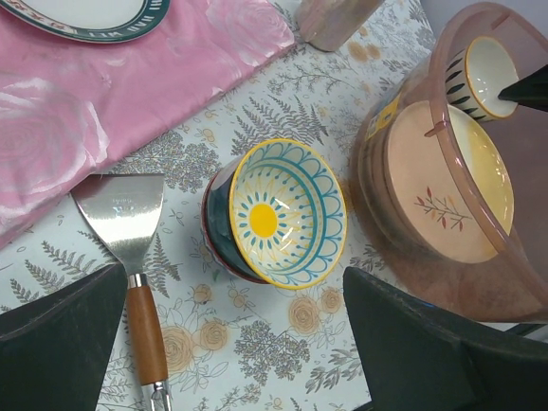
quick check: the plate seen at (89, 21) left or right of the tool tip left
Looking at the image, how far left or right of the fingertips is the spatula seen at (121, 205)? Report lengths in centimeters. left 10.4
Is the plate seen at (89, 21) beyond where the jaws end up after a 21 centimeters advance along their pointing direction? Yes
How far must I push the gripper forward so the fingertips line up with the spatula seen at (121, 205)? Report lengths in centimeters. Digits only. 15.1
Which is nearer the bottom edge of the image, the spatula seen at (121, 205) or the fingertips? The fingertips
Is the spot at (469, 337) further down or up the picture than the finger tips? Down
